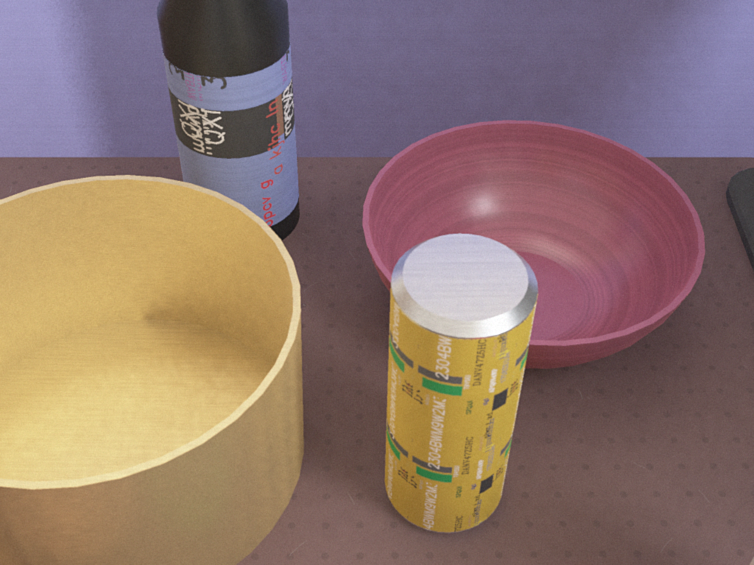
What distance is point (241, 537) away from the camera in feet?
1.336

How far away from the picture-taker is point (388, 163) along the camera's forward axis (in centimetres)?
52.2

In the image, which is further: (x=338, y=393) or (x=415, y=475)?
(x=338, y=393)

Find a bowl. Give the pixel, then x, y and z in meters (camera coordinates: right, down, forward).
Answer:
[557, 217], at (0.102, -0.037, 0.558)

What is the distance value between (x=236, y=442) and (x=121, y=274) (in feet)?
0.528

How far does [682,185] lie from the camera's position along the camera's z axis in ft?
1.979

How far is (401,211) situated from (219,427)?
0.215 metres

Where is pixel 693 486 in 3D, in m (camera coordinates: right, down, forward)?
(0.145, 0.093, 0.448)

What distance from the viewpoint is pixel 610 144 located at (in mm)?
538

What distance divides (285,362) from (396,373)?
0.043m

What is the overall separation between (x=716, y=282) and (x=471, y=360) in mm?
253

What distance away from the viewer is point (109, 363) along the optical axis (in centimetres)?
49.1

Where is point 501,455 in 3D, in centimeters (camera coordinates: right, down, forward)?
(5.1, 7.1, 40.0)

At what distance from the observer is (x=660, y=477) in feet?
1.480

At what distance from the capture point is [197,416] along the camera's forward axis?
0.468 meters

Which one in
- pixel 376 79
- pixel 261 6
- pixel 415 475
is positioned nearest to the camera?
pixel 415 475

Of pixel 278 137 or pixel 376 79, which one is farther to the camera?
pixel 376 79

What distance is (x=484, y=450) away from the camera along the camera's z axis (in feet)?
1.268
